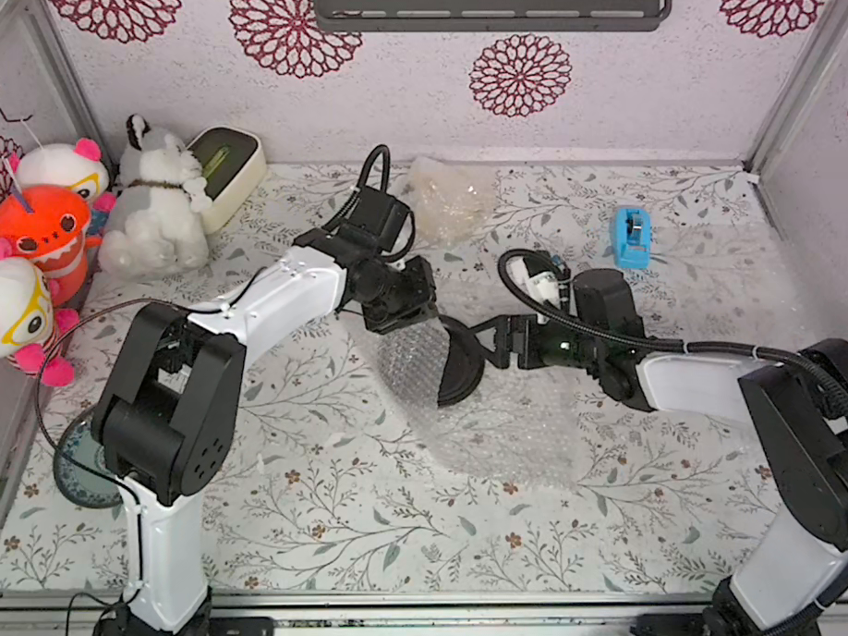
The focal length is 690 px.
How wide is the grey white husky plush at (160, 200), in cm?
13.2
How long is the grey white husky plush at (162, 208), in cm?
20.8
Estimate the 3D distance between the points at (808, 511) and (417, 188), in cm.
75.2
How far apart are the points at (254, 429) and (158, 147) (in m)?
0.436
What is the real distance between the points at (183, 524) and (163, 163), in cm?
58.3
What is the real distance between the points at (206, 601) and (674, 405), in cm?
49.4
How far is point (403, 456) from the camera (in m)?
0.905
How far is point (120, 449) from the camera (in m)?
0.526
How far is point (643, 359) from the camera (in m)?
0.704
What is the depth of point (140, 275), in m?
1.030
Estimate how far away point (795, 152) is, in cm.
120.8
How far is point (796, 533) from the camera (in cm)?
55.7
